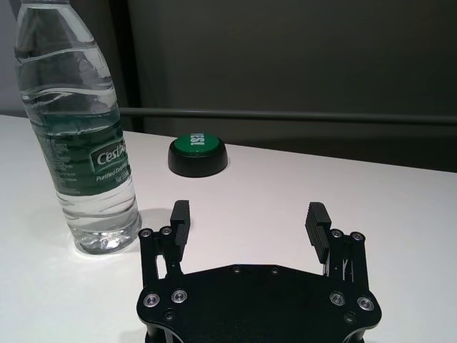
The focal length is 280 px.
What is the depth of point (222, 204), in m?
0.328
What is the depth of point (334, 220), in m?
0.304
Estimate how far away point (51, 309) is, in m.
0.213
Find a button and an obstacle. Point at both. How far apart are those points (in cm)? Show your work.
Button: at (198, 153), depth ≈ 36.8 cm
Obstacle: at (79, 136), depth ≈ 20.2 cm
Difference in the image plane ≈ 6.7 cm
Depth difference = 36.8 - 20.2 = 16.6 cm
Distance = √(difference in the image plane² + depth difference²) = √(6.7² + 16.6²) = 17.9 cm
